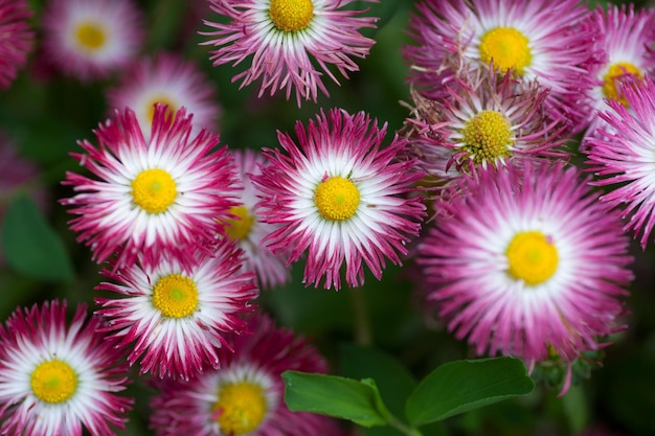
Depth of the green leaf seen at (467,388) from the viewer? 26 centimetres.
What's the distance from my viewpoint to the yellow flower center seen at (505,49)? 27 centimetres.
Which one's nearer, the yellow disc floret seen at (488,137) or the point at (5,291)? The yellow disc floret seen at (488,137).
